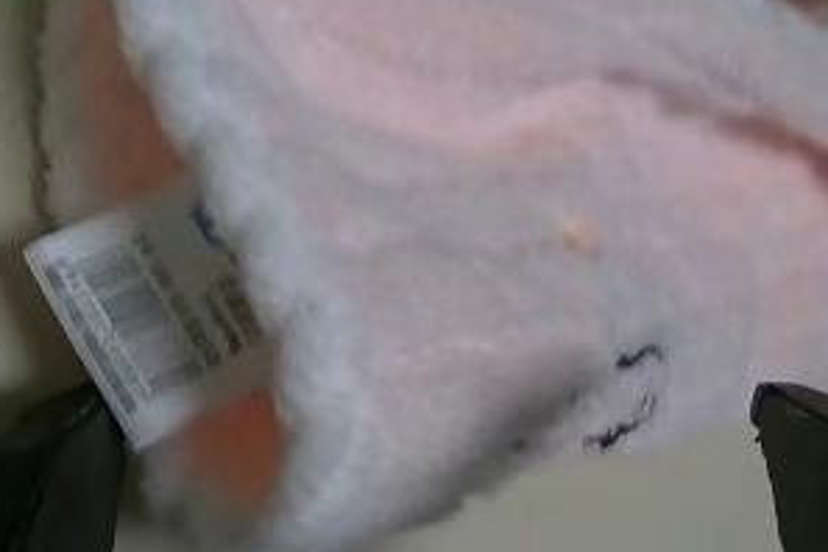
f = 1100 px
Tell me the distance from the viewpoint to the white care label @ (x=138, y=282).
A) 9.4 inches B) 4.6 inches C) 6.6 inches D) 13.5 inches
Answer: B
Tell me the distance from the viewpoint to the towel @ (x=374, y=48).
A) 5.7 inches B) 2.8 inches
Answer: A
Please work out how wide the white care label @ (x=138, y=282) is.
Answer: 0.8 inches
